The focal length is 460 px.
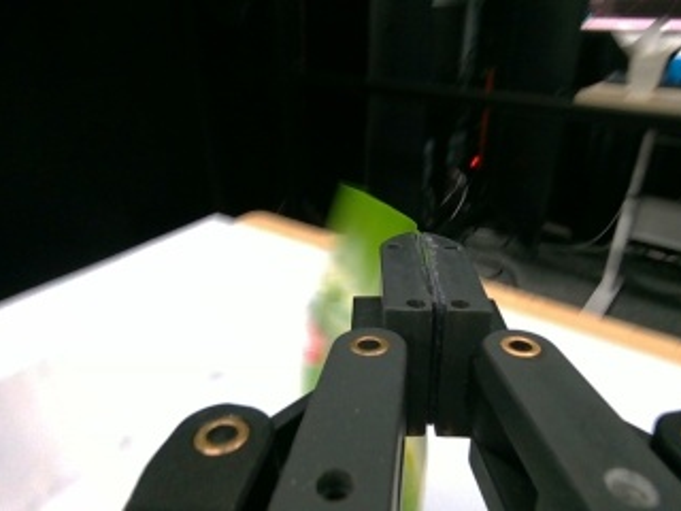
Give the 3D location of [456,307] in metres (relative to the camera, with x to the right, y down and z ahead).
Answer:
(0.020, 0.009, 0.079)

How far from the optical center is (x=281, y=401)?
1.229ft

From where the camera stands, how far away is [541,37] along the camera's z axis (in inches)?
60.69

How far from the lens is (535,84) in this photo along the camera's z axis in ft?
5.30

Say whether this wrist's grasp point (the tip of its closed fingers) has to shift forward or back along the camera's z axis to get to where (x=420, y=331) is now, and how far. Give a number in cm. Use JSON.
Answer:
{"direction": "back", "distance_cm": 3.2}

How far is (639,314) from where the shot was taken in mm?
1478

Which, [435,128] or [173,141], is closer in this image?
[173,141]

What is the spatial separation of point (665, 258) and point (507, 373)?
6.933ft

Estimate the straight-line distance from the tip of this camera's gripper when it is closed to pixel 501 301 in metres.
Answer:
0.42

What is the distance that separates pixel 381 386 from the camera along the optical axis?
0.203 feet

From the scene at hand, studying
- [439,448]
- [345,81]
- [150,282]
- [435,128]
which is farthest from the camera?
[435,128]

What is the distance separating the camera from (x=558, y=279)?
5.637 feet

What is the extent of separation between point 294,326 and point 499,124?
5.486 feet

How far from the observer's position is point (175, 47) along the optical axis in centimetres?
131.4

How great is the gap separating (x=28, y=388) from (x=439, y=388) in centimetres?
30.5

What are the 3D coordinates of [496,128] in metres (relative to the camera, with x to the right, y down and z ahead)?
(0.649, -0.525, 1.868)

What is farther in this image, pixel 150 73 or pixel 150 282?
pixel 150 73

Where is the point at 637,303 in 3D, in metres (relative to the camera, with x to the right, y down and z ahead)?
(1.033, 0.167, 1.525)

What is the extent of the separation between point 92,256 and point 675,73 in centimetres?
158.2

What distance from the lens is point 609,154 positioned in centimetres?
174.6

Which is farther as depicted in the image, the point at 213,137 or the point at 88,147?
the point at 213,137

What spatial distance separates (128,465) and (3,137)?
0.97 m

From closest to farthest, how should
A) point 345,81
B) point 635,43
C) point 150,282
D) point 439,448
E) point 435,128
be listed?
point 439,448 → point 150,282 → point 635,43 → point 345,81 → point 435,128

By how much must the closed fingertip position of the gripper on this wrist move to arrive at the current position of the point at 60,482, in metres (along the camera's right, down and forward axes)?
(-0.205, 0.146, 0.214)

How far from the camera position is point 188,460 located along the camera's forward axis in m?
0.05

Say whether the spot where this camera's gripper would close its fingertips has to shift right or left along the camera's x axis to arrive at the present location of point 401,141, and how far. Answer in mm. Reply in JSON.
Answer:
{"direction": "right", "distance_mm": 192}

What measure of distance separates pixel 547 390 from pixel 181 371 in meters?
0.40
